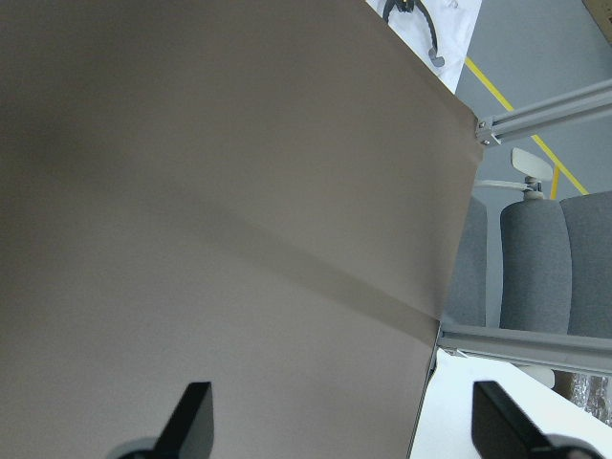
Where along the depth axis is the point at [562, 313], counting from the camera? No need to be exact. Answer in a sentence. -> I'd say 122 cm.
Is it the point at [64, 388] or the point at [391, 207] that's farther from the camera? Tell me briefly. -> Farther: the point at [391, 207]
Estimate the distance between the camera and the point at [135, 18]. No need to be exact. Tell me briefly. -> About 39 cm from the camera.
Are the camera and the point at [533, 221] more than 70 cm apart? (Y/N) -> Y.
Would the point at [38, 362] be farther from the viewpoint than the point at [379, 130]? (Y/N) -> N.
